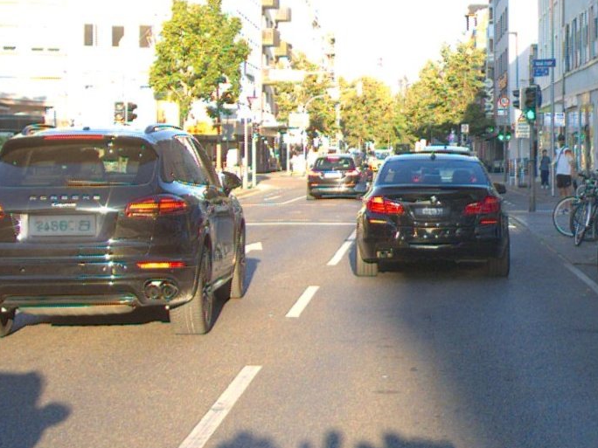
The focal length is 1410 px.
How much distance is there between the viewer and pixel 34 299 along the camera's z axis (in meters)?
11.0

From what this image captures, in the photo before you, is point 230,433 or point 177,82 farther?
point 177,82

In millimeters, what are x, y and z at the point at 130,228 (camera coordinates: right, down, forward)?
(-1276, 26, 11093)

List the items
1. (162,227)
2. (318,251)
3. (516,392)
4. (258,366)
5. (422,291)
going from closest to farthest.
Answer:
(516,392) → (258,366) → (162,227) → (422,291) → (318,251)

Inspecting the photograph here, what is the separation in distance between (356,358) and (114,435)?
3066mm

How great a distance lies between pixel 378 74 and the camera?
2972 inches

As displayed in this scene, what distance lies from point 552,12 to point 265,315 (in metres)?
60.4

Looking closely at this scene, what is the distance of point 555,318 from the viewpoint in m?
13.0

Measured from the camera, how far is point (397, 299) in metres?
14.6

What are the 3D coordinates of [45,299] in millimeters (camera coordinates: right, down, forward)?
(-1899, 536, 11033)

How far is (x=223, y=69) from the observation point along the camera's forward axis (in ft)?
208

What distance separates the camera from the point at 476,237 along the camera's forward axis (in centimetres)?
1611

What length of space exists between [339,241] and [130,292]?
12961 mm

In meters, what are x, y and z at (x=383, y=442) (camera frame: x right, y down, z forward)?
(0.45, 1.11, 7.55)

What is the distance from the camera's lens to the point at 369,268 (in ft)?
55.4

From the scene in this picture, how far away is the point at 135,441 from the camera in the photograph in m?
7.63

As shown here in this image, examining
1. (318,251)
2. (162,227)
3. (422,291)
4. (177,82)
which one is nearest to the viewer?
(162,227)

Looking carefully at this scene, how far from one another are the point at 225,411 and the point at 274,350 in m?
2.54

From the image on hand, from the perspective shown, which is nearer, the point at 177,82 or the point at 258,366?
the point at 258,366

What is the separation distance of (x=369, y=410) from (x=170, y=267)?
312 centimetres

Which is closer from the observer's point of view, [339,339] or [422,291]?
[339,339]

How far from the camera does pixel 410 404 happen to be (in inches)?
341

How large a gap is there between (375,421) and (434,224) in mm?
8183
